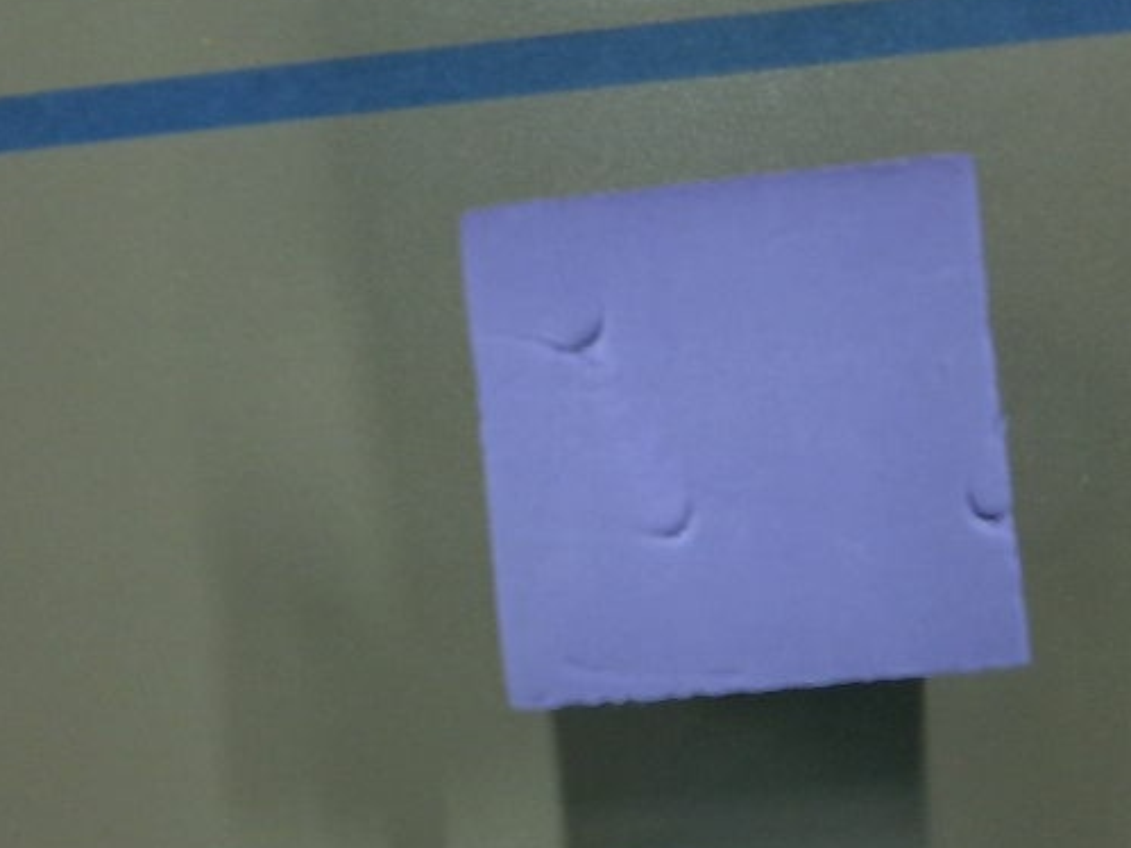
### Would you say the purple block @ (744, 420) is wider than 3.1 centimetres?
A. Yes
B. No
A

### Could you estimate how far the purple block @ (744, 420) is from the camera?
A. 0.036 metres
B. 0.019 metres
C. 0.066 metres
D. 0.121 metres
D

